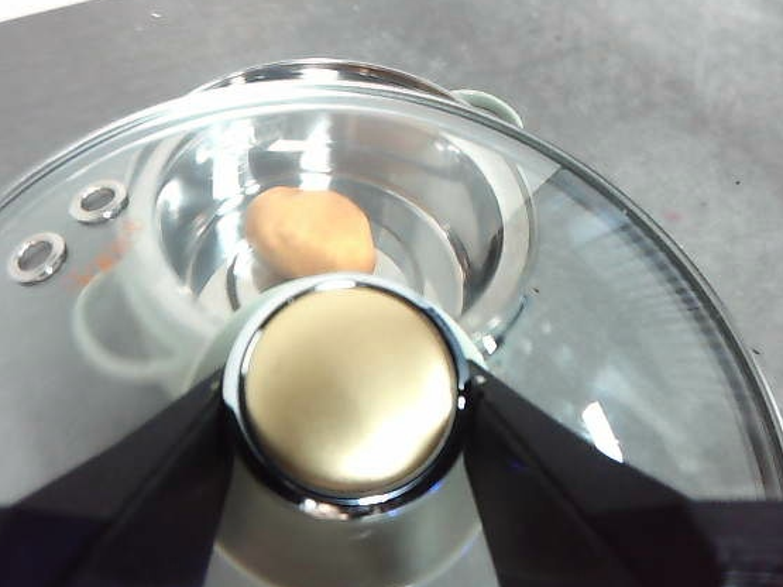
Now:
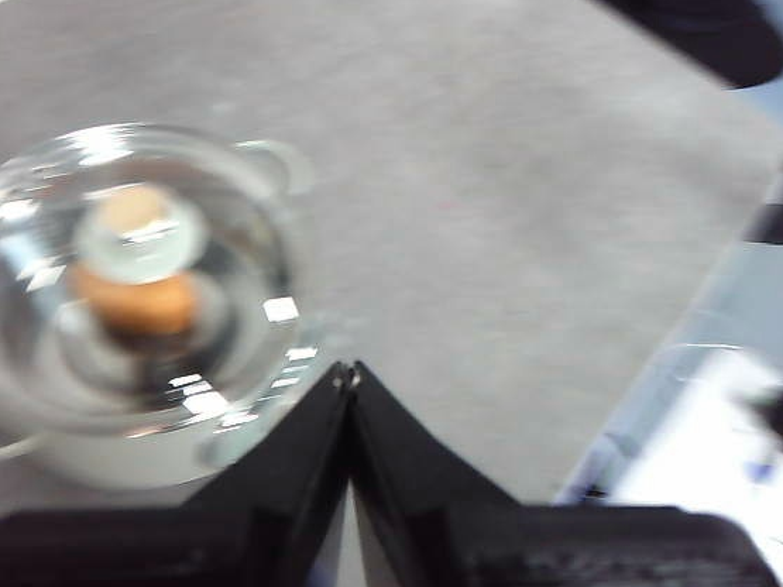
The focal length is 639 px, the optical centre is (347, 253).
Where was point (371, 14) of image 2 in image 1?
[596, 13]
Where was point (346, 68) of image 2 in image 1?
[563, 61]
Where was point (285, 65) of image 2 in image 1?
[495, 51]
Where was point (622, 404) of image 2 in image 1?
out of view
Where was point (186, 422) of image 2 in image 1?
hidden
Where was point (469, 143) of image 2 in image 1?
[707, 153]
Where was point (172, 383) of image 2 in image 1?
hidden
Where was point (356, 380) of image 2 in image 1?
on the gripper
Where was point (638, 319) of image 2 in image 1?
out of view
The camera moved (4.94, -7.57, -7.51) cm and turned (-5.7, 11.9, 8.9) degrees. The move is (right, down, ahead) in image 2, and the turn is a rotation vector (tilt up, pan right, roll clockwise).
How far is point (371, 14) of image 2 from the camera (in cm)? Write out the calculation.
In image 1: (596, 13)
Lens distortion: small
Corrected for the turn = (596, 13) rotated by (5.7, -11.9, -8.9) degrees = (417, -74)
Shift in y = -74 − 14 = -88 px
Pixels from centre = -74 − 253 = -327 px
Depth = (focal length × move down − pixels from centre × move ahead) / shift = (639 × (-7.57) − (-327) × (-7.51)) / (-88) = (-4837.23 − 2455.77) / (-88) = -7293 / (-88) = 82.9 cm
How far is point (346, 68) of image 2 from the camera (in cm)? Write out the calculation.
In image 1: (563, 61)
Lens distortion: small
Corrected for the turn = (563, 61) rotated by (5.7, -11.9, -8.9) degrees = (392, -22)
Shift in y = -22 − 68 = -90 px
Pixels from centre = -22 − 253 = -275 px
Depth = (focal length × move down − pixels from centre × move ahead) / shift = (639 × (-7.57) − (-275) × (-7.51)) / (-90) = (-4837.23 − 2065.25) / (-90) = -6902.48 / (-90) = 76.7 cm
